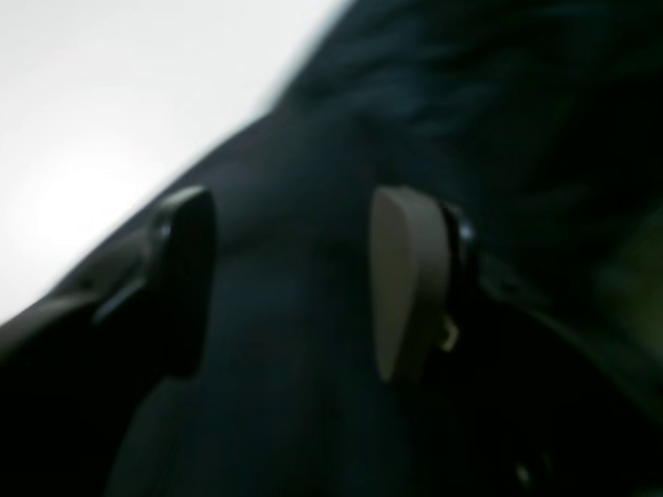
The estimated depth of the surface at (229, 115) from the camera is 19 cm.
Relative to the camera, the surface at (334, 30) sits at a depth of 18 cm.
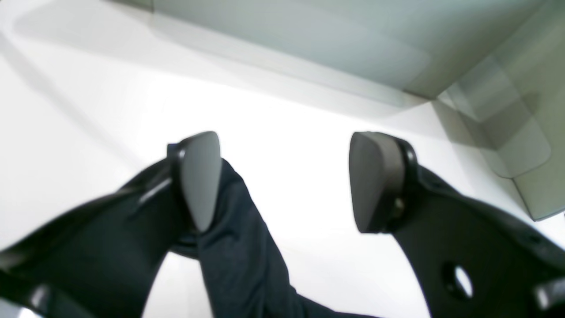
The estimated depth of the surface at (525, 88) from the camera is 55 cm.
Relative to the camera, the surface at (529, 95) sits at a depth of 54 cm.
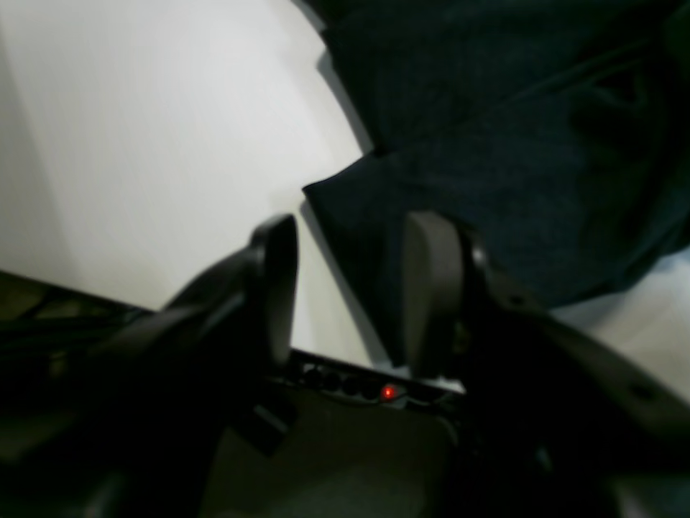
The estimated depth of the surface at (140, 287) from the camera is 19 cm.
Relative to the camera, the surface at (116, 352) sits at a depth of 6 cm.
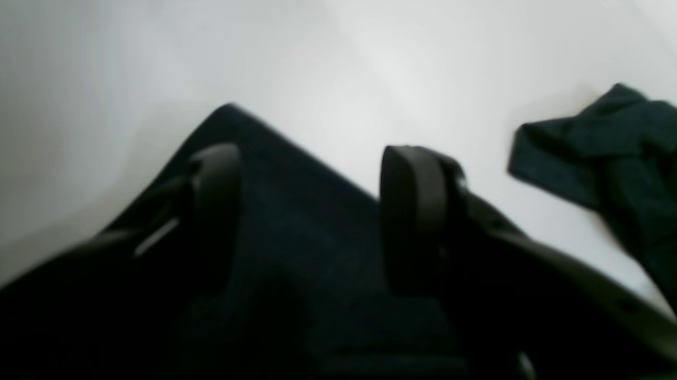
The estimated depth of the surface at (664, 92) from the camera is 29 cm.
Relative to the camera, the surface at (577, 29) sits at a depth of 28 cm.
